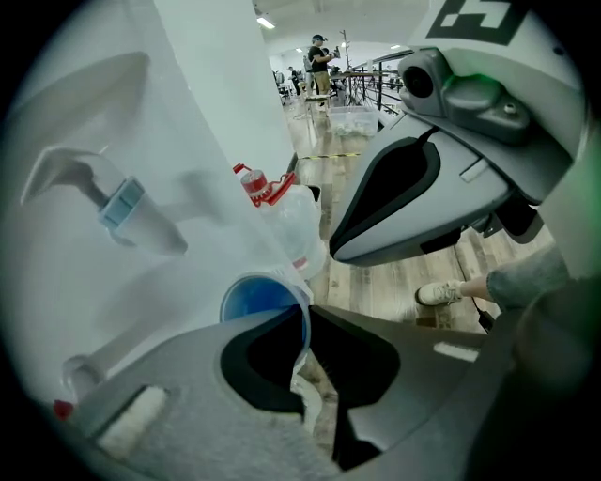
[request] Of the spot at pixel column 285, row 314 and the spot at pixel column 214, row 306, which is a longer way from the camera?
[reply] spot at pixel column 214, row 306
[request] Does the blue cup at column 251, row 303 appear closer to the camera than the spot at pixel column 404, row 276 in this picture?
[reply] yes
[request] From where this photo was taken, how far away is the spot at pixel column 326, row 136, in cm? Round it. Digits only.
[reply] 158
